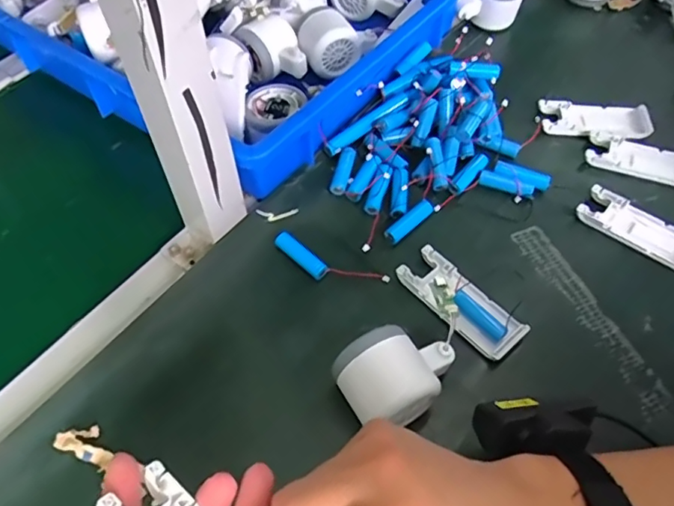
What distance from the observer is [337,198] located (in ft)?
1.642

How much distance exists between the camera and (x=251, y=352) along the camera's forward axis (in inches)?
17.11

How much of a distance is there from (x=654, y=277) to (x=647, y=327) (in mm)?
55

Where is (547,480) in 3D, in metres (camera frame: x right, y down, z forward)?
(0.108, 0.116, 0.281)

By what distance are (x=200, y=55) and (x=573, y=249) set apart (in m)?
0.337

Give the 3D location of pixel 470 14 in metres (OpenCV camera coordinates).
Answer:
(0.153, -0.273, 0.631)

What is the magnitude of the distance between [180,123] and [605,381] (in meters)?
0.351

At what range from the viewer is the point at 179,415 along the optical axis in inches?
15.95

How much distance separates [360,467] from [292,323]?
216mm

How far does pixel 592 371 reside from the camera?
1.343 ft

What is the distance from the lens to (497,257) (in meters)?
0.465

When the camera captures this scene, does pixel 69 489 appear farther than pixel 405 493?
Yes

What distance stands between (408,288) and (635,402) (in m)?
0.181

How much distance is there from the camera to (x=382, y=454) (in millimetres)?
242

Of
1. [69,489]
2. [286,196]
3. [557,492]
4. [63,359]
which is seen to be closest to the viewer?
[557,492]

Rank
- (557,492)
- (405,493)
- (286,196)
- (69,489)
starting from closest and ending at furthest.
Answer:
(405,493), (557,492), (69,489), (286,196)

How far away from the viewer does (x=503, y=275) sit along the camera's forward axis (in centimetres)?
45.0

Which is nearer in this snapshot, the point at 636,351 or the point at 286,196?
the point at 636,351

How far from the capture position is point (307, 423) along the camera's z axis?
410mm

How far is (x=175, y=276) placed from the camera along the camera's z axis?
0.456 m

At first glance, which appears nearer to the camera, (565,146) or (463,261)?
(463,261)

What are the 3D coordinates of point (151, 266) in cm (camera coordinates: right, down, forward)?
(-15.5, 1.1, 46.0)

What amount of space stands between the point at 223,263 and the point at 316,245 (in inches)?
3.15
